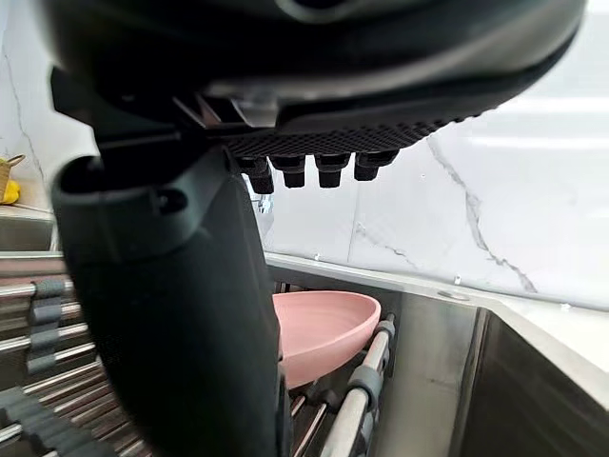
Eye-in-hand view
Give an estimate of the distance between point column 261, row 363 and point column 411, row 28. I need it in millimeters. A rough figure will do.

66 mm.

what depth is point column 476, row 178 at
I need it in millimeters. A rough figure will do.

408 mm.

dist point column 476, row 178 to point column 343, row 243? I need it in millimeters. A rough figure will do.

211 mm.

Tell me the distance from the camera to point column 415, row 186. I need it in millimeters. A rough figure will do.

434 mm.

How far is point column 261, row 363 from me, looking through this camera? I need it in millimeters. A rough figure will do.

62 mm.

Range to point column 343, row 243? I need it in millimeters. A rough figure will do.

465 mm.

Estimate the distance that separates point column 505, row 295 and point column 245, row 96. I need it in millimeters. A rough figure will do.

443 mm.

